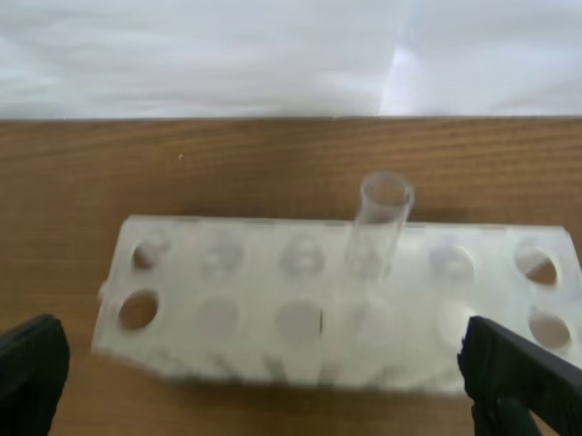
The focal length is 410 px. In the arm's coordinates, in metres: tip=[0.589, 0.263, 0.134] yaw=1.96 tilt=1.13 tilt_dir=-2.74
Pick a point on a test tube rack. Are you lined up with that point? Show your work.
Test tube rack: pixel (238, 323)
Going straight down, the gripper lands at: (280, 374)
Error right in the picture ~ -0.017 m
Error up in the picture ~ 0.018 m
Picture right, in the arm's axes = (cos(yaw), sin(yaw)) = (cos(1.96), sin(1.96)) = (-0.379, 0.925)
Picture up, in the arm's axes = (-sin(yaw), cos(yaw)) = (-0.925, -0.379)
Move = error right * picture right + error up * picture up = -0.017 * (-0.379, 0.925) + 0.018 * (-0.925, -0.379) = (-0.010, -0.023) m
New position = tip + move = (0.589, 0.263) + (-0.010, -0.023) = (0.579, 0.240) m
Distance to move = sqrt((-0.010)**2 + (-0.023)**2) = 0.025 m
Lined up (within 0.02 m)? 0.025 >= 0.02, so no
